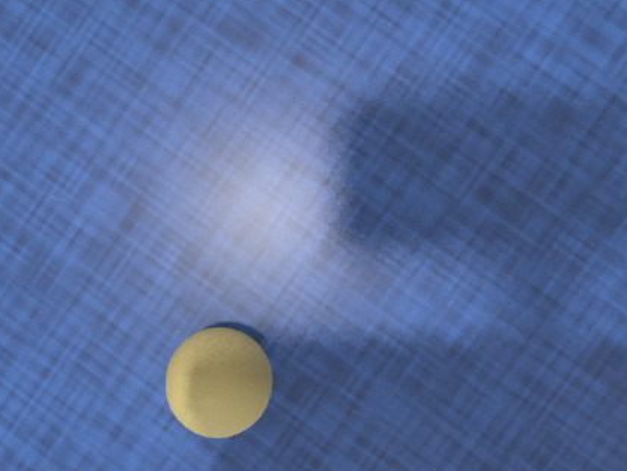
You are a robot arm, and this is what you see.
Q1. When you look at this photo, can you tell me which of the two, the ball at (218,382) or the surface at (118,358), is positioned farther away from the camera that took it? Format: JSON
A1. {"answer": "surface at (118,358)"}

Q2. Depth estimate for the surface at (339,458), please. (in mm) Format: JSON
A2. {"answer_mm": 284}

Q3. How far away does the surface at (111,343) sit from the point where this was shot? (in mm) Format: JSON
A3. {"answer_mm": 283}

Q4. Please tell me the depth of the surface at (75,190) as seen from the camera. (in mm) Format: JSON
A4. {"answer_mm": 279}

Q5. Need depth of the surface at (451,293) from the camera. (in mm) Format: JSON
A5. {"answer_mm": 280}

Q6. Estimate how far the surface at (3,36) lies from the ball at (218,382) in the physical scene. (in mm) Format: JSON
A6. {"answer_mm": 179}

